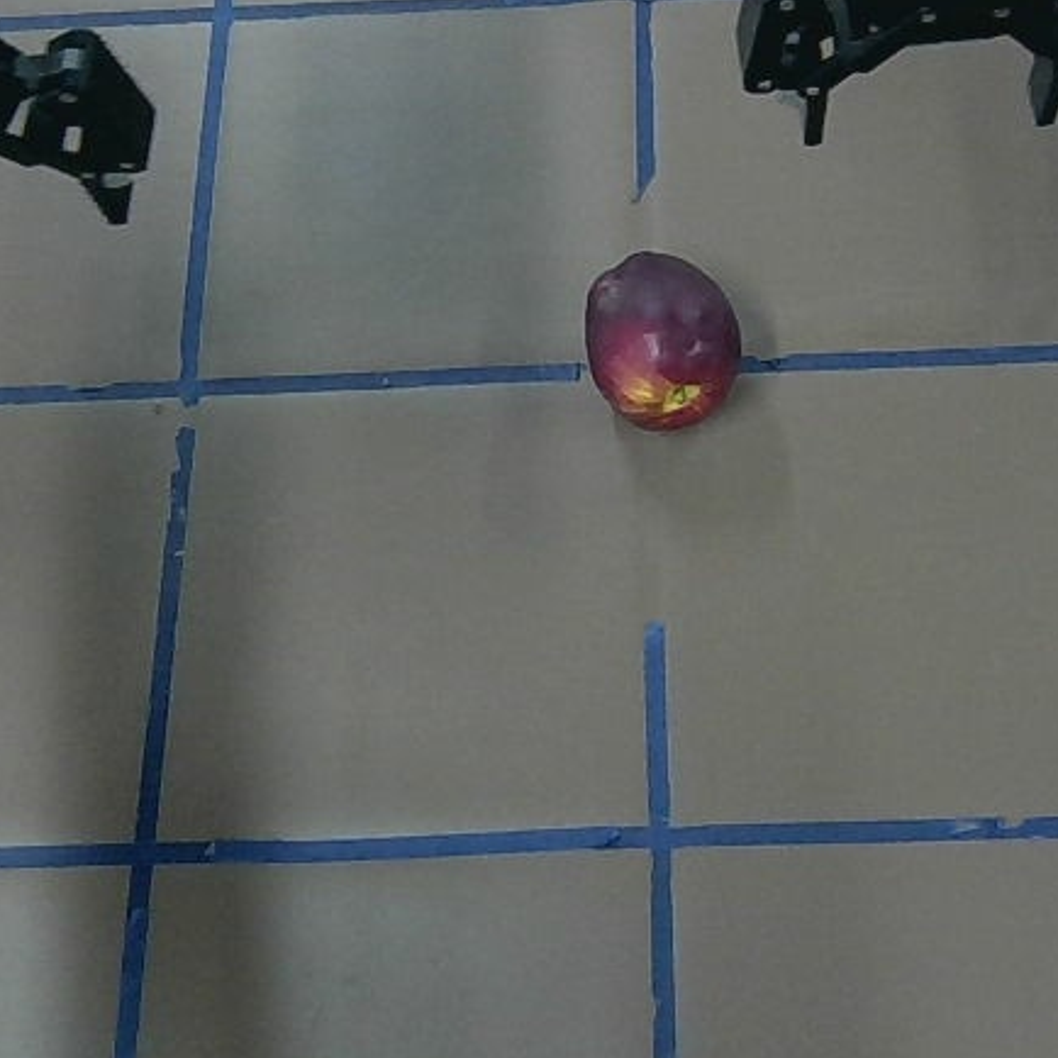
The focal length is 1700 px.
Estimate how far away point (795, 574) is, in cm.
83.1
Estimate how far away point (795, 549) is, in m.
0.84
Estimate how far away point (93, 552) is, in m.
0.86
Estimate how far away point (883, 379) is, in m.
0.87
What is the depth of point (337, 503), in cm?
86.4
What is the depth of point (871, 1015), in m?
0.75
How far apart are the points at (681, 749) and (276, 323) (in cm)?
31.3
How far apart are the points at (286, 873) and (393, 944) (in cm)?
6.1
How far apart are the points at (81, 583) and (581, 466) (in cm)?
25.9
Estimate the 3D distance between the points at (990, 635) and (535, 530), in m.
0.23
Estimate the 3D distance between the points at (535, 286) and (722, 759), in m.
0.27
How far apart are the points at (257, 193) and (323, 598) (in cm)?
24.2
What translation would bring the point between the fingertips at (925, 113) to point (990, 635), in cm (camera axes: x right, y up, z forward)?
5.7, -22.8, 13.7
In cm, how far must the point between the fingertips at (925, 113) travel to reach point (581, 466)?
27.6
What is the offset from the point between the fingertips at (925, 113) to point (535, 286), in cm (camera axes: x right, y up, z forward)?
-16.6, -5.5, 22.7
